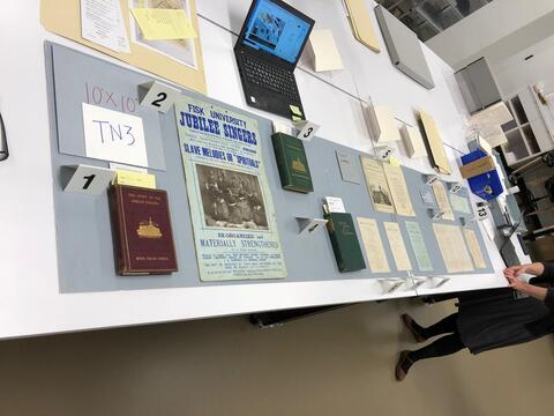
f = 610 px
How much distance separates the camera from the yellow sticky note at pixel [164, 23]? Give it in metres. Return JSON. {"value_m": 1.44}
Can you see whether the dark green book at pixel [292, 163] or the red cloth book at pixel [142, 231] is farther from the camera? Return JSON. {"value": "dark green book"}
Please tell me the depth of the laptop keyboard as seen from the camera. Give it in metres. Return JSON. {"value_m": 1.75}
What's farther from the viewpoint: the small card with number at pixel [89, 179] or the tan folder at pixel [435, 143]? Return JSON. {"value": "tan folder"}
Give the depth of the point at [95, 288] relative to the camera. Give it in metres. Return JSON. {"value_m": 1.13}
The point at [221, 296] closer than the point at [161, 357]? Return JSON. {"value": true}
